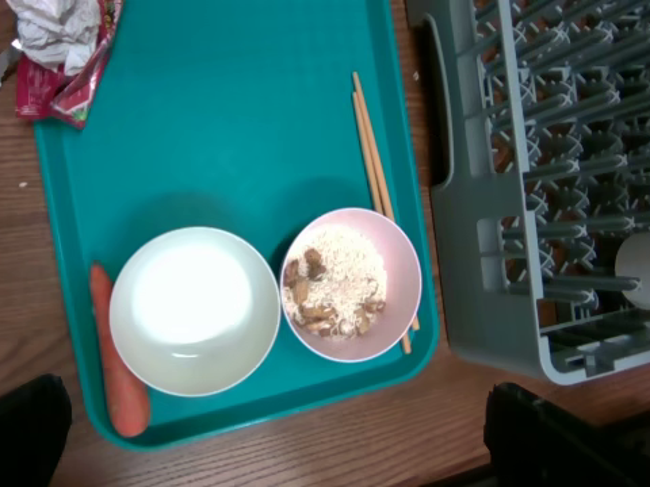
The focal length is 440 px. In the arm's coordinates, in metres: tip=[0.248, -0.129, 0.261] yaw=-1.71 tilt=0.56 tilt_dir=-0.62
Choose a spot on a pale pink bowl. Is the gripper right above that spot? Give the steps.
Pale pink bowl: at (369, 345)
Going straight down, the gripper lands at: (184, 297)
Offset right in the image ≈ 0.146 m
Offset up in the image ≈ -0.039 m
Image right, in the arm's axes = (cos(yaw), sin(yaw)) = (cos(-1.71), sin(-1.71)) = (-0.139, -0.990)
Image up, in the arm's axes = (-sin(yaw), cos(yaw)) = (0.990, -0.139)
Move = offset right × image right + offset up × image up = 0.146 × (-0.139, -0.990) + (-0.039) × (0.990, -0.139) = (-0.059, -0.139) m
New position = tip + move = (0.248, -0.129) + (-0.059, -0.139) = (0.189, -0.268) m
Length of the move = √((-0.059)² + (-0.139)²) = 0.151 m
Lined up (within 0.02 m)? 0.151 ≥ 0.02, so no
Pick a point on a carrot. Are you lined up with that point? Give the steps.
Carrot: at (129, 405)
Going straight down, the gripper lands at: (184, 297)
Offset right in the image ≈ -0.040 m
Offset up in the image ≈ -0.076 m
Image right, in the arm's axes = (cos(yaw), sin(yaw)) = (cos(-1.71), sin(-1.71)) = (-0.139, -0.990)
Image up, in the arm's axes = (-sin(yaw), cos(yaw)) = (0.990, -0.139)
Move = offset right × image right + offset up × image up = -0.040 × (-0.139, -0.990) + (-0.076) × (0.990, -0.139) = (-0.070, 0.050) m
New position = tip + move = (0.248, -0.129) + (-0.070, 0.050) = (0.178, -0.079) m
Length of the move = √((-0.070)² + 0.050²) = 0.086 m
Lined up (within 0.02 m)? 0.086 ≥ 0.02, so no
